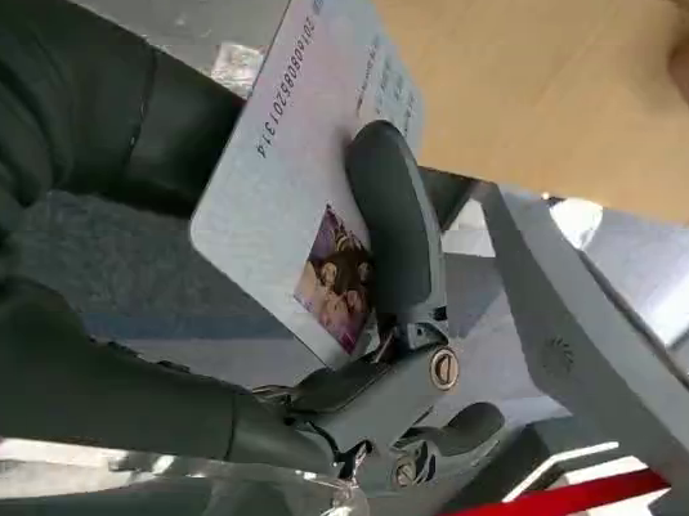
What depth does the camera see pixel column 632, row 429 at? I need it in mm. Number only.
1035

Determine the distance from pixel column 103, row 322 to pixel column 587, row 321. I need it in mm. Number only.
1119

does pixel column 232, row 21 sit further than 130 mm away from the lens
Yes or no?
yes

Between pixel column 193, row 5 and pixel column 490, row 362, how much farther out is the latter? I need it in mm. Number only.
1977

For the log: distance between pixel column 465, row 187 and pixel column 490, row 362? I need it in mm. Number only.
1064

